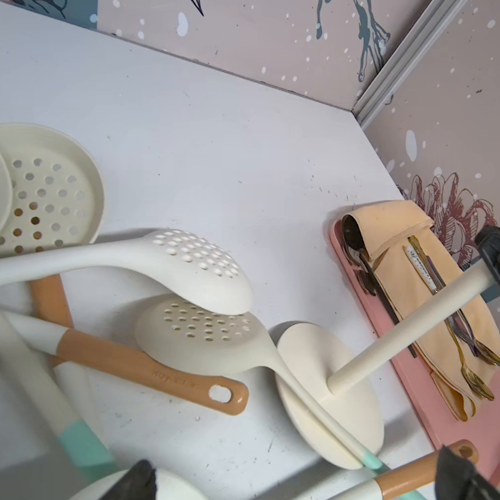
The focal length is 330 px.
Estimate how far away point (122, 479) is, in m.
0.081
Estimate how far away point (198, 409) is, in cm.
26.4
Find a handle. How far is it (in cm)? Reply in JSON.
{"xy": [109, 356], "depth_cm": 20.9}
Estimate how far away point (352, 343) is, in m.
0.400
